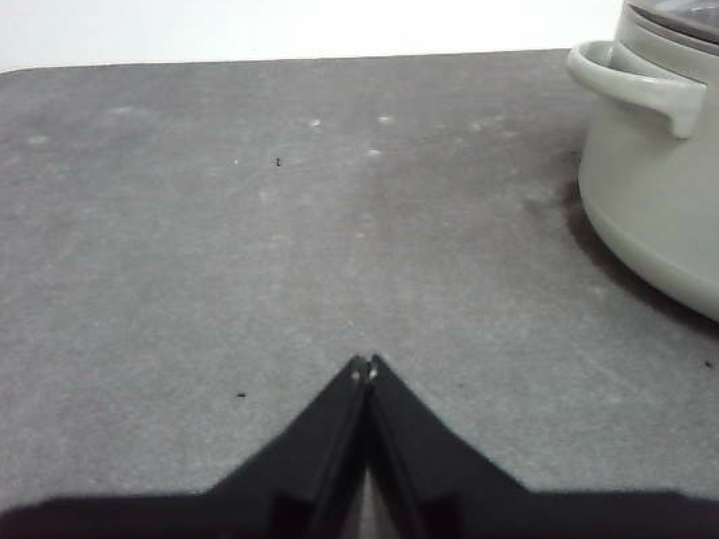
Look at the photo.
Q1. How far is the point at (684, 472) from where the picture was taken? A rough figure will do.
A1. 24 centimeters

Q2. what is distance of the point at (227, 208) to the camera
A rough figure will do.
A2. 42 centimeters

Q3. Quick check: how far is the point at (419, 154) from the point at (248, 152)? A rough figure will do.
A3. 14 centimeters

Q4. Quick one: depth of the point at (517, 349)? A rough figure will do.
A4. 30 centimeters

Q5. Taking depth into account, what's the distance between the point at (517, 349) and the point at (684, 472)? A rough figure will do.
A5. 9 centimeters

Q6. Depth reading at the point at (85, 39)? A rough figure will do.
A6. 70 centimeters

